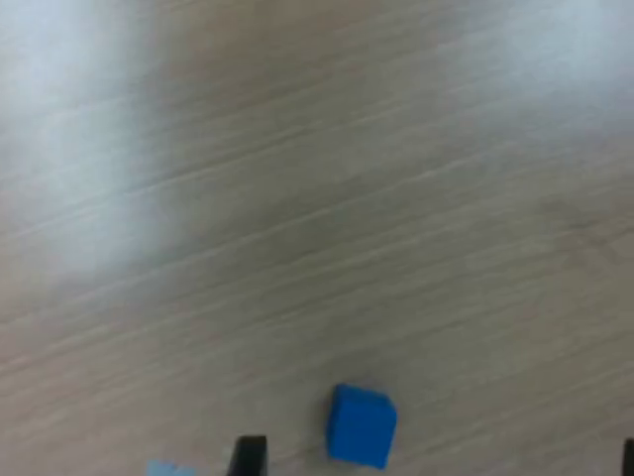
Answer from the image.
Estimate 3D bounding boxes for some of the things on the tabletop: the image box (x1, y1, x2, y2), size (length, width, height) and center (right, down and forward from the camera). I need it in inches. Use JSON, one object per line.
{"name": "blue cube", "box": [327, 384, 397, 469], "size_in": [1.1, 1.1, 1.1], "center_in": [0.7, 3.3, 10.8]}

